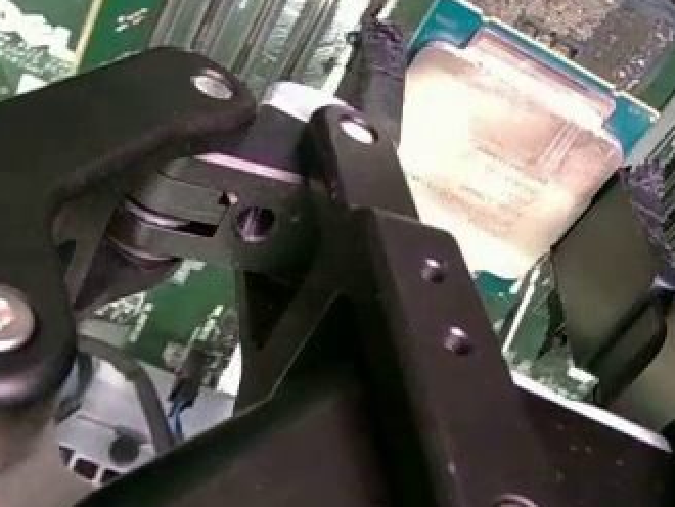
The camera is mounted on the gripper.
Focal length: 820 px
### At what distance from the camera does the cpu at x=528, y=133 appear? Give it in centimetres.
13.9 cm

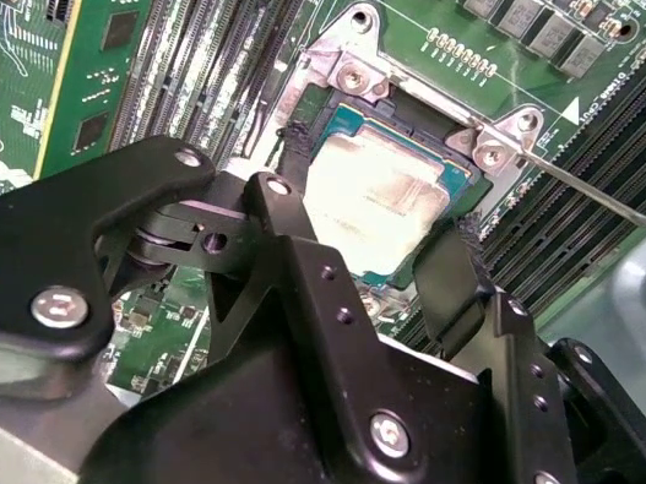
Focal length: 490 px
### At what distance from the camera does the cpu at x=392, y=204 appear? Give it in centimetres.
14.6 cm

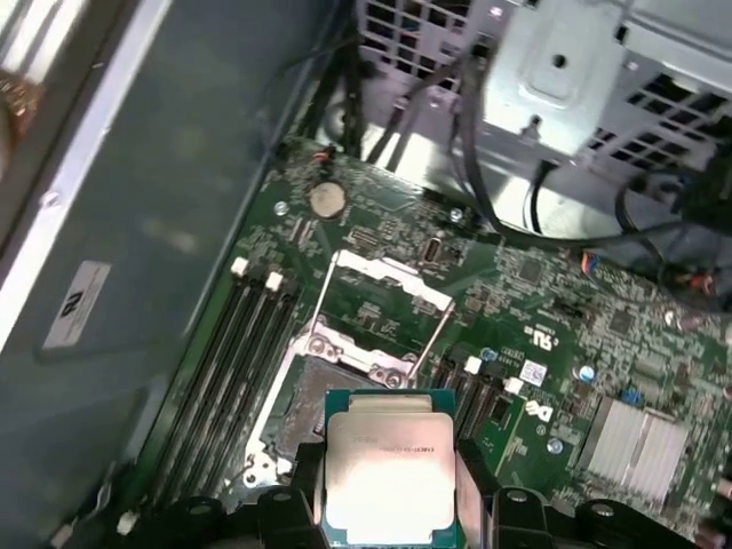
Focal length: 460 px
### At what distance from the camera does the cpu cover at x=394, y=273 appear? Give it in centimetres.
26.0 cm

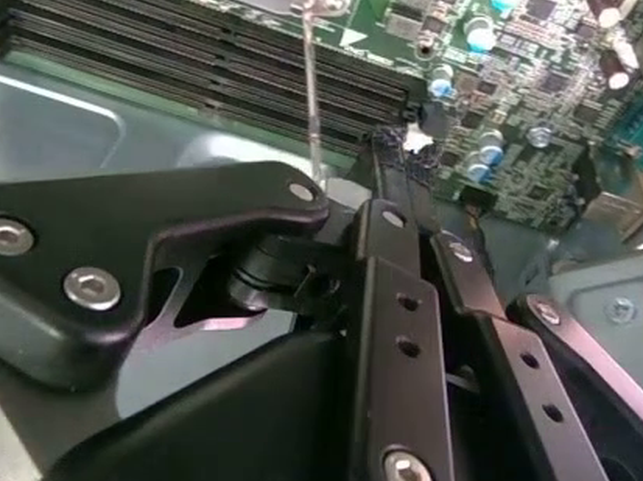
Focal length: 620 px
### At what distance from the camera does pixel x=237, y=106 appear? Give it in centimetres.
21.8 cm

